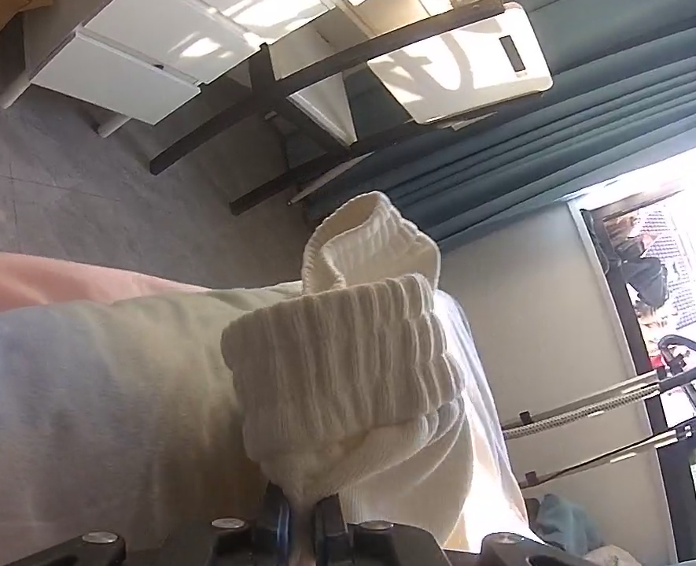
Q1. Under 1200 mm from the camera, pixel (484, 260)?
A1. No.

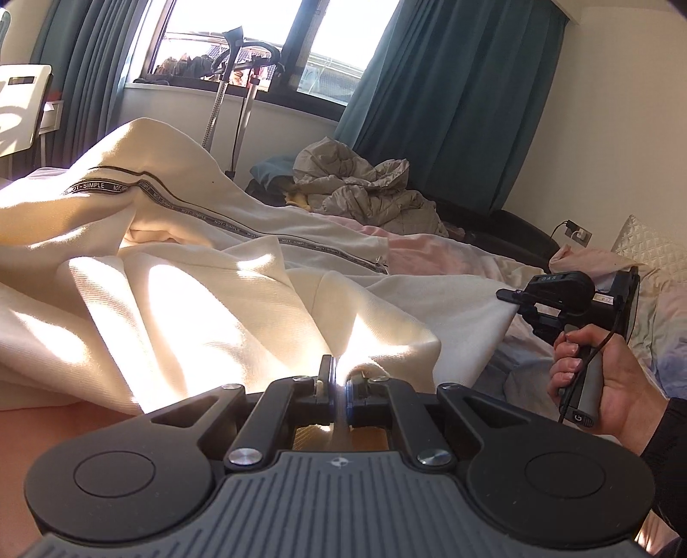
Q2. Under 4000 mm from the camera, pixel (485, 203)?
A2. Yes.

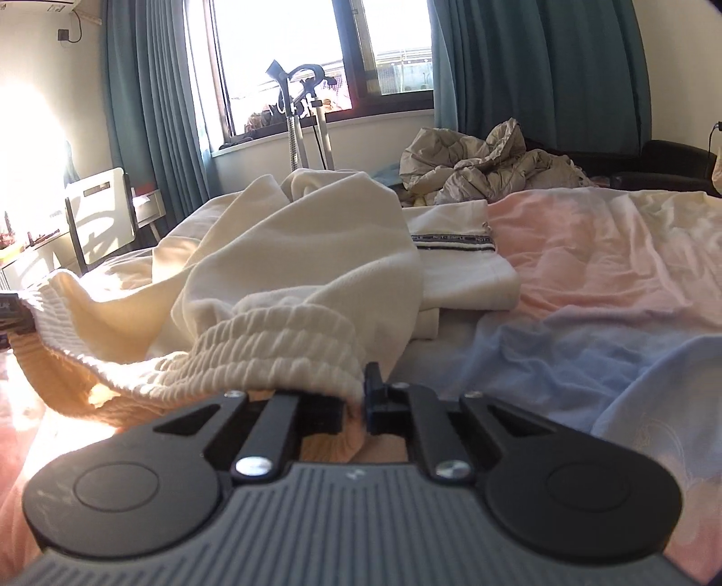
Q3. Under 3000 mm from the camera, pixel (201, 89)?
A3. Yes.

